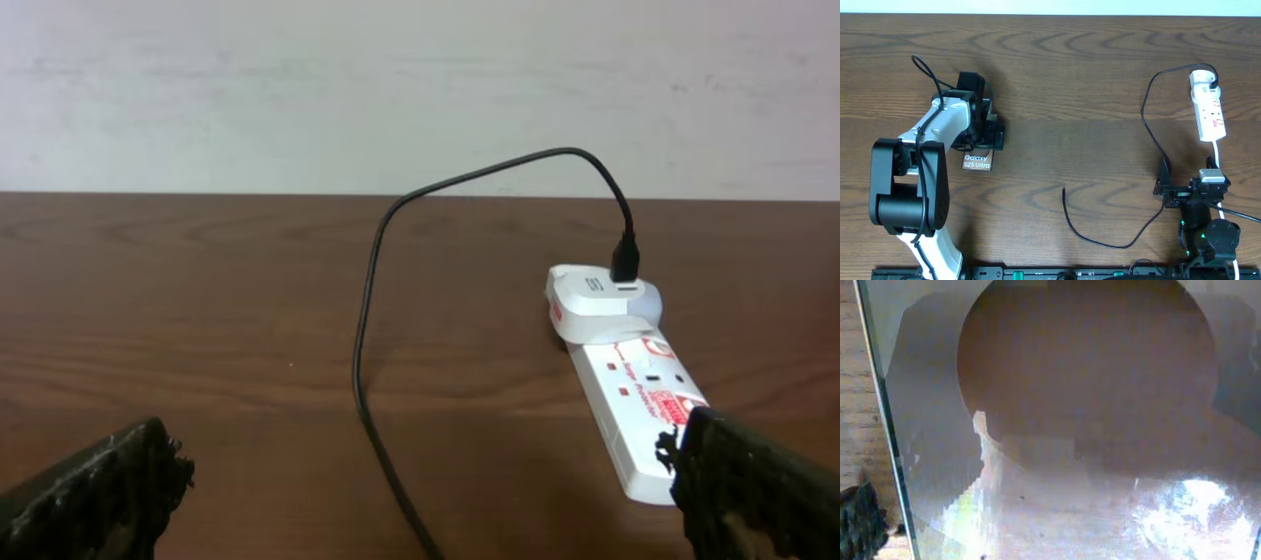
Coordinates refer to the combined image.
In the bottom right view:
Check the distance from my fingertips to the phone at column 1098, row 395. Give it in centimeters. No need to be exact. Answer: About 3 cm.
